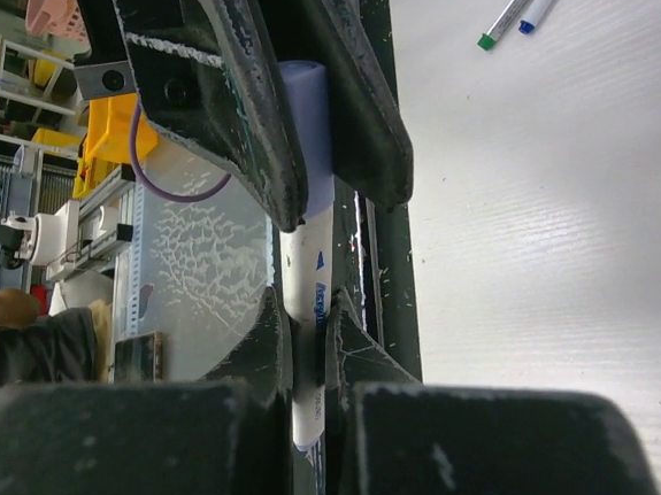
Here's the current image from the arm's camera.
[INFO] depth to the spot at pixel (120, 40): 13 centimeters.
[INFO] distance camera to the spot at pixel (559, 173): 26 centimeters.
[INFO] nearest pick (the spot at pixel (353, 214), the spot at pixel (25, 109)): The spot at pixel (353, 214).
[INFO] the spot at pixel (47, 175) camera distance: 352 centimeters.
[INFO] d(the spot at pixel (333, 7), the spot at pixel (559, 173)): 22 centimeters.
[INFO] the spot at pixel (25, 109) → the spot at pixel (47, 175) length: 108 centimeters.
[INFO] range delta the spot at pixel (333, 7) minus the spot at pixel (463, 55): -24 centimeters.
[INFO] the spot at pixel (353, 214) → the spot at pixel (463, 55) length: 14 centimeters.
